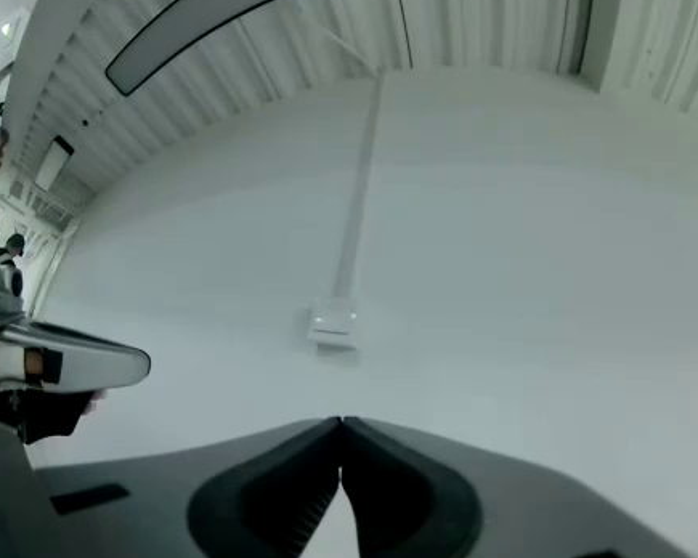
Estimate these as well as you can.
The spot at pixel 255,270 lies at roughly 59 centimetres from the camera.
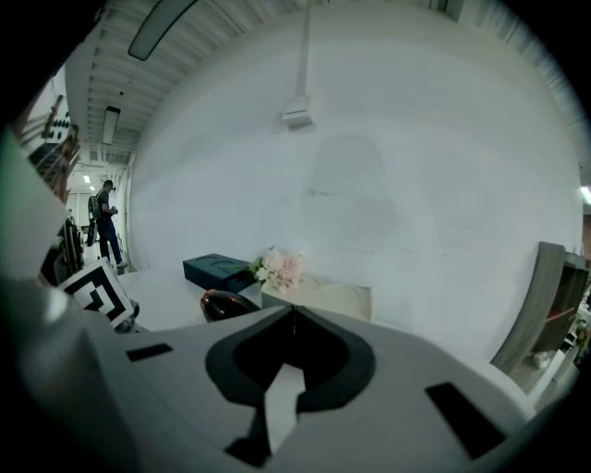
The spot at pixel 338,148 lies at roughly 34 centimetres from the camera.
